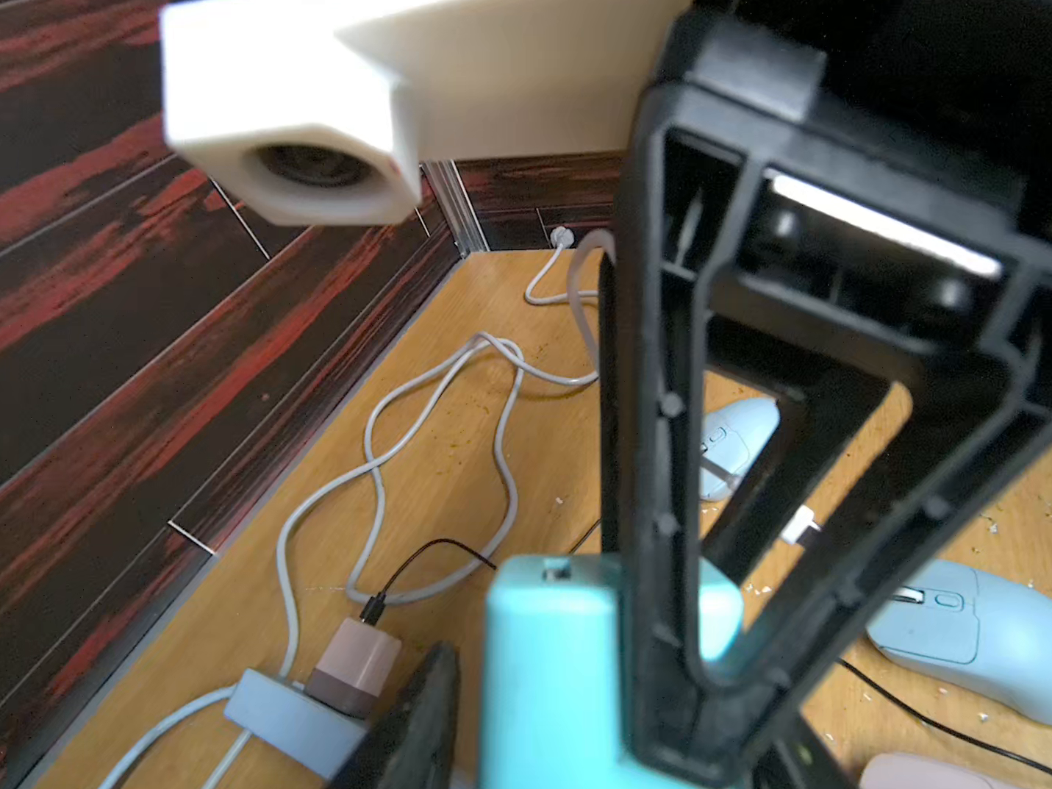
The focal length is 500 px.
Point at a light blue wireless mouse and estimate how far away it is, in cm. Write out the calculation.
Location: (969, 627)
Endpoints: (979, 692), (1023, 585)
Size in pixels = sqrt((1023 - 979)^2 + (692 - 585)^2) = 116 px
Actual size: about 5.5 cm
Depth = focal length * actual size / size in pixels = 500 * 5.5 / 116 = 23.7 cm
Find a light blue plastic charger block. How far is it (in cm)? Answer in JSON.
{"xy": [557, 765], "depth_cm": 6.8}
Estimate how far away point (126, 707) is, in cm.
37.8
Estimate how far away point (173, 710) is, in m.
0.37
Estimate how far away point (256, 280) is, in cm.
49.2
